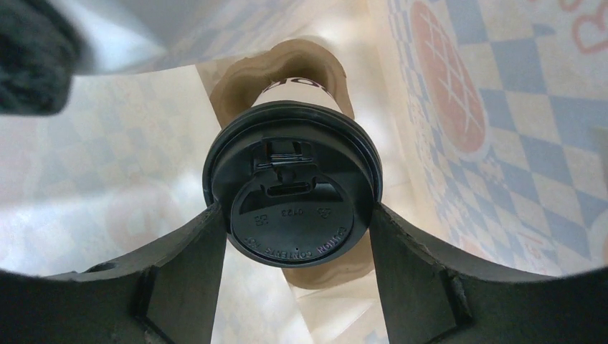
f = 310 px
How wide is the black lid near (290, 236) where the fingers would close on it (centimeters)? That'd be about 8.1 cm.
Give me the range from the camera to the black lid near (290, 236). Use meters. It's roughly 0.149 m from the lens.
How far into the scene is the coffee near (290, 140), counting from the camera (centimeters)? Estimated at 12.7 cm.
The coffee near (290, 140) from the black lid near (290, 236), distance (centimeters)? Just about 5.0 cm.
